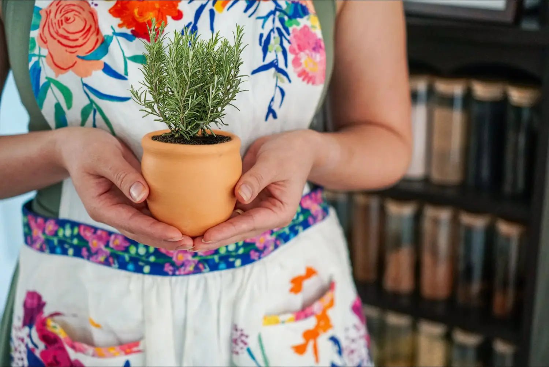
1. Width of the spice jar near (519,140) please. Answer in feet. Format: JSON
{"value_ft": 0.2}
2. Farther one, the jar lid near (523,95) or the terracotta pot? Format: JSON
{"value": "jar lid"}
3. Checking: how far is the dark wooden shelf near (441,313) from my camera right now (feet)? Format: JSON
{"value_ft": 5.7}
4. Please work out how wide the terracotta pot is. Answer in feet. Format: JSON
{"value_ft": 0.3}
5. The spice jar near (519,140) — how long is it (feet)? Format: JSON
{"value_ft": 0.6}
